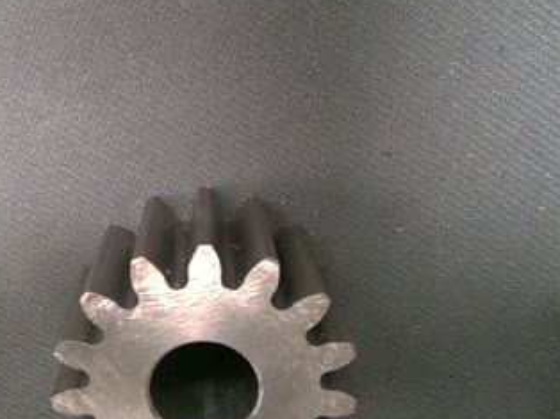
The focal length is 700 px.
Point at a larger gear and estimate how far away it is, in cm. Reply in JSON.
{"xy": [204, 391], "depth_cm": 10.4}
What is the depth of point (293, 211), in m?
0.11
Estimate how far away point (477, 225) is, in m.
0.11
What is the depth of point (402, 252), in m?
0.12
